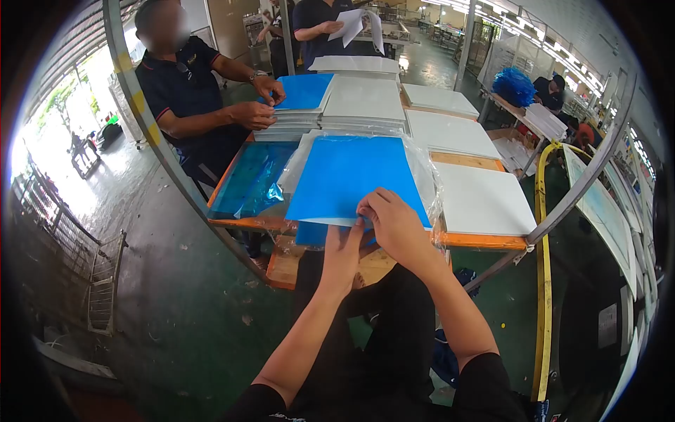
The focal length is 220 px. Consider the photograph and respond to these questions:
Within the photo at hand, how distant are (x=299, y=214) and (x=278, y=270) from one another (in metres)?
0.808

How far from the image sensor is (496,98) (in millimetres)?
1278

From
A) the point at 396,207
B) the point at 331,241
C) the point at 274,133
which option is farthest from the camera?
the point at 274,133

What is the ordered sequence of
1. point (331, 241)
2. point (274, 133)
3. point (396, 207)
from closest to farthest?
point (396, 207) → point (331, 241) → point (274, 133)

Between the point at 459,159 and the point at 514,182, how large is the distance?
0.744ft

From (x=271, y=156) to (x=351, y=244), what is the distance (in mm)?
479

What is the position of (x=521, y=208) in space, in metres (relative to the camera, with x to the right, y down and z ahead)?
(0.568, -0.028, 0.502)

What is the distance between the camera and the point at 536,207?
1.969ft

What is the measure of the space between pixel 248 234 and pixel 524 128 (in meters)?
3.406

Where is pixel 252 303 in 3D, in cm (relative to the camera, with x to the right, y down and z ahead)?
(-50.1, 48.4, 107.6)

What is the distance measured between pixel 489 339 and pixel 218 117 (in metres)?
0.859

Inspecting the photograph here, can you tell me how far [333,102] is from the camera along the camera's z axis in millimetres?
1255

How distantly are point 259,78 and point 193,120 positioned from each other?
252 mm

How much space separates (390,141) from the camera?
58.0 cm

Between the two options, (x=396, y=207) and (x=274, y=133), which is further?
(x=274, y=133)

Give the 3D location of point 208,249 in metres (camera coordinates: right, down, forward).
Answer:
(-0.925, 0.226, 1.298)

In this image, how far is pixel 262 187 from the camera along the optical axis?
0.579 meters

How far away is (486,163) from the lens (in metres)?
0.629

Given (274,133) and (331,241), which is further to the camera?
(274,133)

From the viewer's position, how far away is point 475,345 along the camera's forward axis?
264 millimetres

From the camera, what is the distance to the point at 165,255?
1.197 m

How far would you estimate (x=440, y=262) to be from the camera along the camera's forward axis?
28.7 cm
